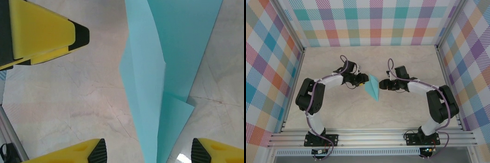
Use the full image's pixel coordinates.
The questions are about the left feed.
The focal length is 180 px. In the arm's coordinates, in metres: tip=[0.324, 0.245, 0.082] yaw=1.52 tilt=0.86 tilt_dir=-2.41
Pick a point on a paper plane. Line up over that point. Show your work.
Paper plane: at (185, 22)
Going straight down, the gripper lands at: (204, 129)
Error right in the image ≈ -0.012 m
Error up in the image ≈ 0.091 m
Image right, in the arm's axes = (cos(yaw), sin(yaw)) = (cos(1.52), sin(1.52)) = (0.051, 0.999)
Image up, in the arm's axes = (-sin(yaw), cos(yaw)) = (-0.999, 0.051)
Move = error right × image right + error up × image up = -0.012 × (0.051, 0.999) + 0.091 × (-0.999, 0.051) = (-0.092, -0.007) m
Goal = tip + move = (0.324, 0.245) + (-0.092, -0.007) = (0.232, 0.238) m
Length of the move = √((-0.092)² + (-0.007)²) = 0.092 m
Lined up before moving (within 0.02 m)? 0.092 ≥ 0.02, so no
